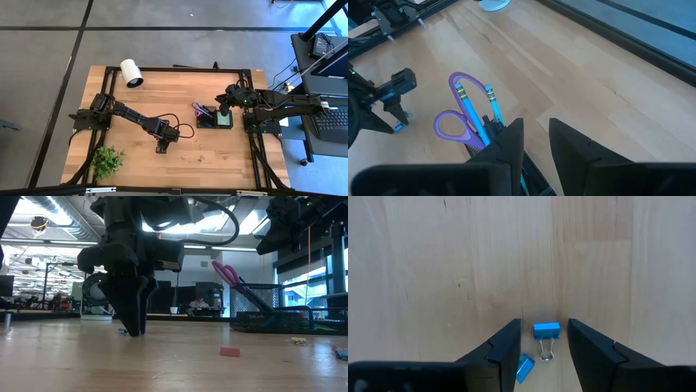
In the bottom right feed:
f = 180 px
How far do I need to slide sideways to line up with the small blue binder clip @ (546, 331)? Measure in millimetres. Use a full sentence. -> I need to move sideways to line up with the small blue binder clip @ (546, 331), and the move is 4 millimeters to the right.
